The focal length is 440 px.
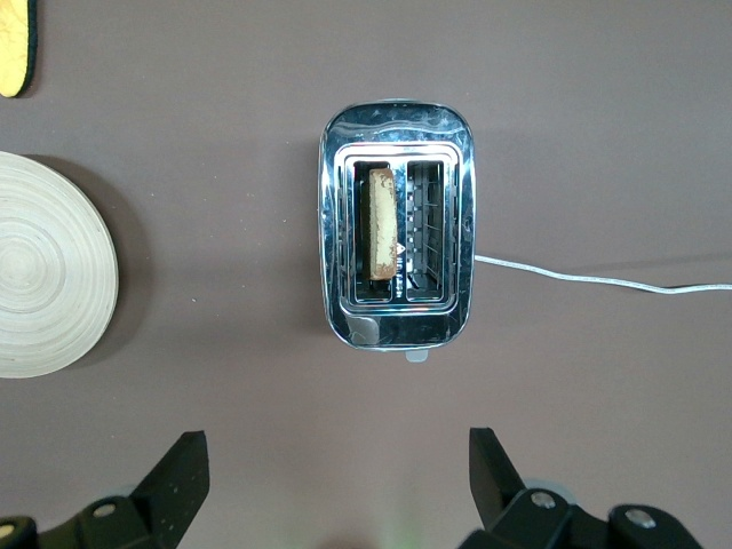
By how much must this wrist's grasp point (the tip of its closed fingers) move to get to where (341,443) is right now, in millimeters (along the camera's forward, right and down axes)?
(509, -31, 194)

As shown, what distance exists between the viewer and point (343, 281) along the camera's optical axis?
0.45m

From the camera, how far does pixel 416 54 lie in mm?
576

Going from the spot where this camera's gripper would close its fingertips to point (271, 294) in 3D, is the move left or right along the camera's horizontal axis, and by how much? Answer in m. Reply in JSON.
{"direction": "left", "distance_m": 0.127}

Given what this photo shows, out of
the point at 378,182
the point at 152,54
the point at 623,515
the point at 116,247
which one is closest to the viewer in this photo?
the point at 623,515

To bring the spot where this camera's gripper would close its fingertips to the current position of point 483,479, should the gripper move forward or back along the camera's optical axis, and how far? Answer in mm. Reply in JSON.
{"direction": "back", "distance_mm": 30}

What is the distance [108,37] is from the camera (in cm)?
56.3

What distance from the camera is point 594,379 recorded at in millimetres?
664

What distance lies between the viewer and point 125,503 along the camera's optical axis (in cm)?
10.6

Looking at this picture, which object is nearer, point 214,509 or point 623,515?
point 623,515

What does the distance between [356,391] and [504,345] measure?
0.754 ft

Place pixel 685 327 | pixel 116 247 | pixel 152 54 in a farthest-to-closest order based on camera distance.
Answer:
pixel 685 327
pixel 116 247
pixel 152 54

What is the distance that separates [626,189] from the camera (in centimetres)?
61.3

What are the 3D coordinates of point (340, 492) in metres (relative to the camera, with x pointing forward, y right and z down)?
(0.688, -0.044, 0.337)

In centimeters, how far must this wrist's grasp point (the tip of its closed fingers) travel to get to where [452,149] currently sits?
33.1

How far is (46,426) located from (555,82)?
2.886 ft

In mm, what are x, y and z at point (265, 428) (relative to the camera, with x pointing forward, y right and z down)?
(665, -155, 229)

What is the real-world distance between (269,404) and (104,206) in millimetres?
362

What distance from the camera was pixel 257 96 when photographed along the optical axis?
0.58m

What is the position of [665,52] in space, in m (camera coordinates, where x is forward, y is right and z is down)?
(0.582, 0.393, -0.298)

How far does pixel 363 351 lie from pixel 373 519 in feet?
0.92

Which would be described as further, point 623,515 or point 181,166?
point 181,166

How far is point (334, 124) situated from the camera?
418mm

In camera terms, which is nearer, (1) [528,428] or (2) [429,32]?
(2) [429,32]

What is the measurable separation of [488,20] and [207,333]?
22.55 inches

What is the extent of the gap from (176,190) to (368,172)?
0.31 m

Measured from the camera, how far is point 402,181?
43.3 centimetres
